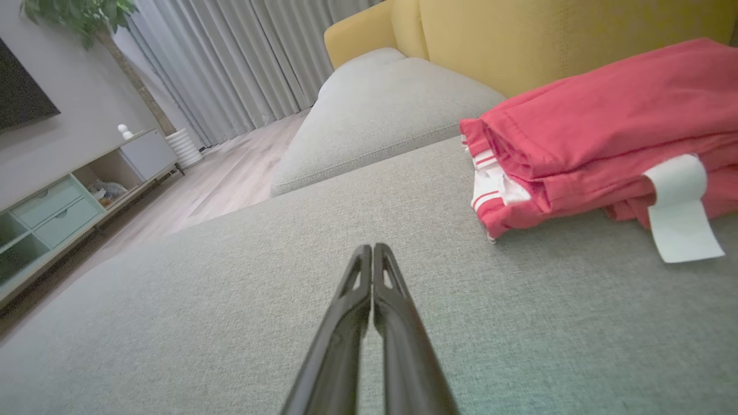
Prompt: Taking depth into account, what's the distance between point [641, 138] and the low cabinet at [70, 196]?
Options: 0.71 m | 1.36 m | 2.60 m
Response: 2.60 m

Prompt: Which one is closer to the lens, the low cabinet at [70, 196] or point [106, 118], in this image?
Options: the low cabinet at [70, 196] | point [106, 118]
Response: the low cabinet at [70, 196]

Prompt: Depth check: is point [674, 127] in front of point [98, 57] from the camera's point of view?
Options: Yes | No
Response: Yes

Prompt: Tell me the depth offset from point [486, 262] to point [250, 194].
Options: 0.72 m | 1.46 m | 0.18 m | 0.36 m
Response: 1.46 m

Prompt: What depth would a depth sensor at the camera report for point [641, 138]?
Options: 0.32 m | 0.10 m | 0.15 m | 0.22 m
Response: 0.15 m

